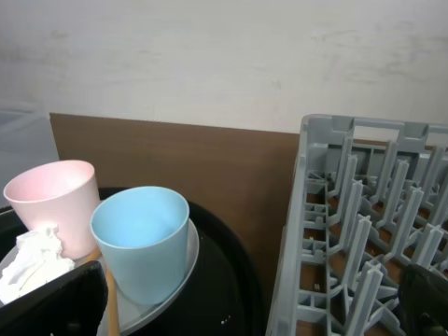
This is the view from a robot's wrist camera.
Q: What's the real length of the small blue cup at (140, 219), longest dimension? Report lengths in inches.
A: 3.8
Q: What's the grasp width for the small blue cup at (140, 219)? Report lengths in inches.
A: 2.5
